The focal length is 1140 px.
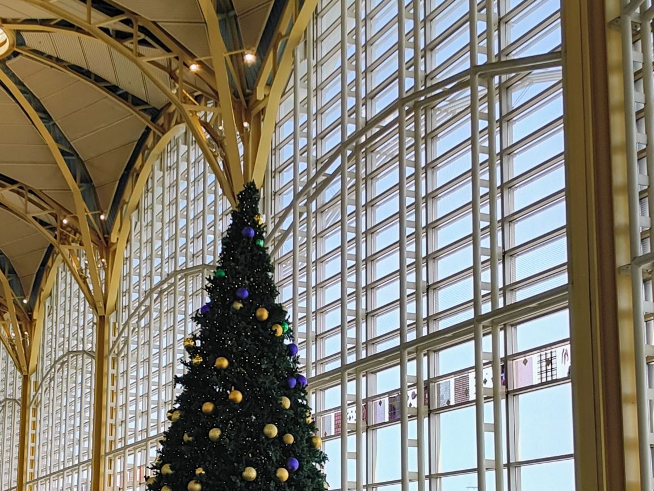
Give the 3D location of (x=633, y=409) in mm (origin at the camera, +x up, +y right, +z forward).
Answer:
(-2017, 3778, 13934)

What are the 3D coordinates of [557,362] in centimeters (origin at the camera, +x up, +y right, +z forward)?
(-171, 334, 1649)

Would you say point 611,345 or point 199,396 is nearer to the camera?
point 611,345

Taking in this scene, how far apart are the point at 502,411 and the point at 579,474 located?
310cm

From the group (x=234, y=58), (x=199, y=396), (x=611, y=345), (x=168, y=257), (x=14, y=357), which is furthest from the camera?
(x=14, y=357)

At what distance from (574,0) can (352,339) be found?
9.03 meters

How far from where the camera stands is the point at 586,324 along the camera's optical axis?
14675 mm

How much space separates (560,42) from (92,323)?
2718 cm

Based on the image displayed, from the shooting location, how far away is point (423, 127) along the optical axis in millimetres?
20598

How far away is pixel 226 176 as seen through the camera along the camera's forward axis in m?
27.6

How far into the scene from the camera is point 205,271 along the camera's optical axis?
2983 cm

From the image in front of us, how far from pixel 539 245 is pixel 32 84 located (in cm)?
1983

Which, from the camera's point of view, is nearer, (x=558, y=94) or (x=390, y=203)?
(x=558, y=94)

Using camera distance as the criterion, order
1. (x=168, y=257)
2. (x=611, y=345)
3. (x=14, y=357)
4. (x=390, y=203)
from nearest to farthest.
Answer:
(x=611, y=345)
(x=390, y=203)
(x=168, y=257)
(x=14, y=357)

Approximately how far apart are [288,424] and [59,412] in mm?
29300

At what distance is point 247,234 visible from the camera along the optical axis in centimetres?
1805

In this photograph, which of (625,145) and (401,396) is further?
(401,396)

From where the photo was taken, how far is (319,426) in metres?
23.6

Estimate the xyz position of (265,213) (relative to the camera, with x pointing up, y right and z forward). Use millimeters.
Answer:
(762, -1481, 27704)

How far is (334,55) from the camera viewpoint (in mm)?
25003

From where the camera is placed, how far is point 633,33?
1535 cm

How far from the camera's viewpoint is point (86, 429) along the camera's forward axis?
40500 millimetres

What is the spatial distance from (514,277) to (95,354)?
2385 cm
